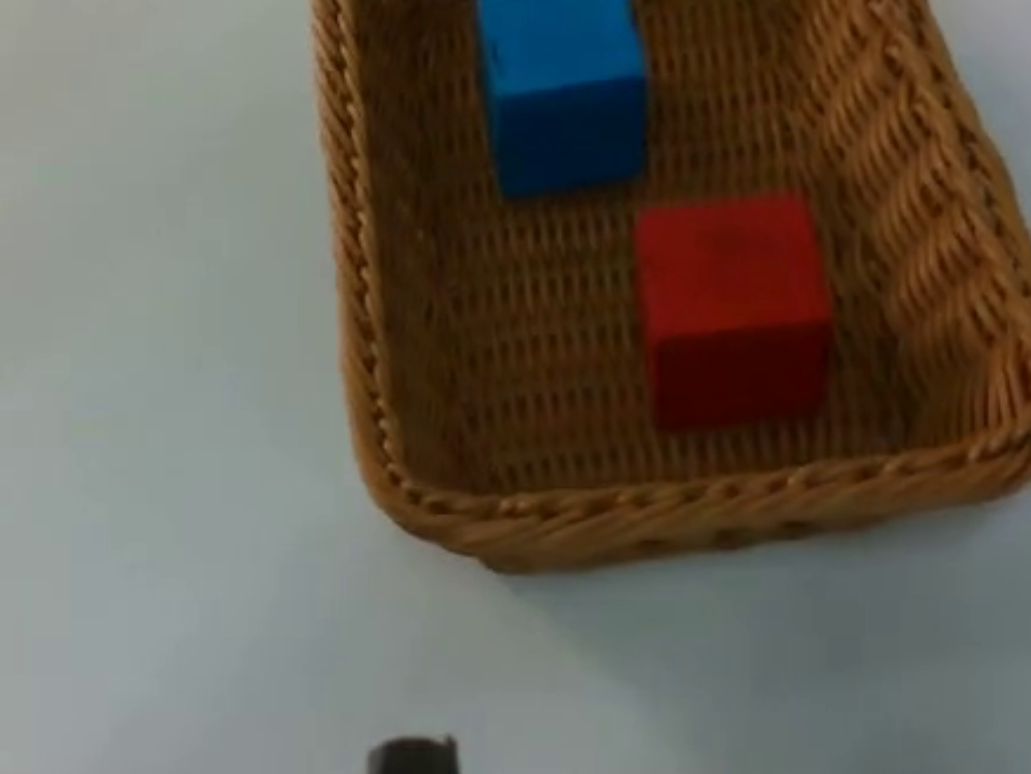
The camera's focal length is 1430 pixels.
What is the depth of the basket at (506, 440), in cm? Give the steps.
True size ≈ 19.5 cm
Edges: (332, 229), (986, 137)
Apparent size = √((986 - 332)² + (229 - 137)²) = 660 px
Depth = focal length × true size / apparent size = 1430 × 19.5 / 660 = 42.2 cm
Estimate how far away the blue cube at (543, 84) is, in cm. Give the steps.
True size ≈ 5.1 cm
Edges: (485, 93), (644, 71)
Apparent size = √((644 - 485)² + (93 - 71)²) = 161 px
Depth = focal length × true size / apparent size = 1430 × 5.1 / 161 = 45.3 cm
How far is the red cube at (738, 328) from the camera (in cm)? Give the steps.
True size ≈ 6.6 cm
Edges: (723, 202), (749, 420)
Apparent size = √((749 - 723)² + (420 - 202)²) = 220 px
Depth = focal length × true size / apparent size = 1430 × 6.6 / 220 = 42.9 cm
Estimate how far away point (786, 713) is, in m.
0.409
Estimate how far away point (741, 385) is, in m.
0.427
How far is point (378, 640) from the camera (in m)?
0.433
